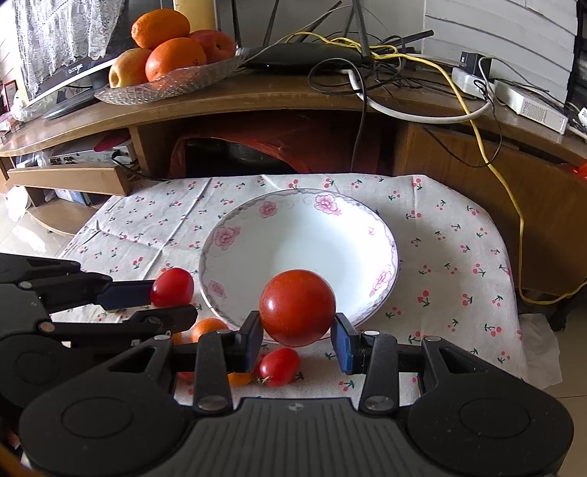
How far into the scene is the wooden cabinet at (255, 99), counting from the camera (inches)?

Maybe 12.2 in.

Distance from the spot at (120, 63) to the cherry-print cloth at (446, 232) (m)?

I'd say 0.492 m.

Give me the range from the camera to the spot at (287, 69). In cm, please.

Looks like 37.7 cm.

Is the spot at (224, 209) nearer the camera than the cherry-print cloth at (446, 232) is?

No

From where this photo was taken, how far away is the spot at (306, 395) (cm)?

The spot at (306, 395) sits about 19.5 cm away.

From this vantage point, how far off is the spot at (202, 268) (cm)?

25.0 cm, roughly.

